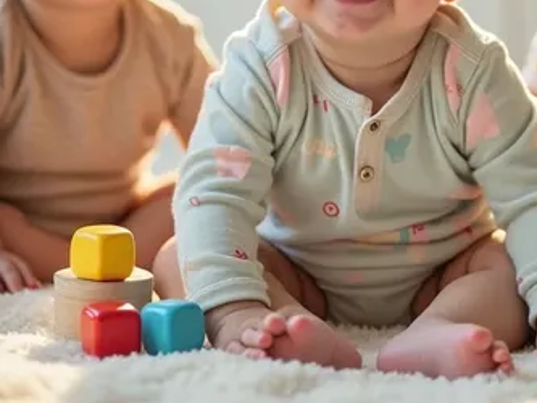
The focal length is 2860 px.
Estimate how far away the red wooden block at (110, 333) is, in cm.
160.8
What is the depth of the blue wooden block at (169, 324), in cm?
160.1
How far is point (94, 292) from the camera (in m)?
1.665
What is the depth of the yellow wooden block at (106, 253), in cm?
165.9
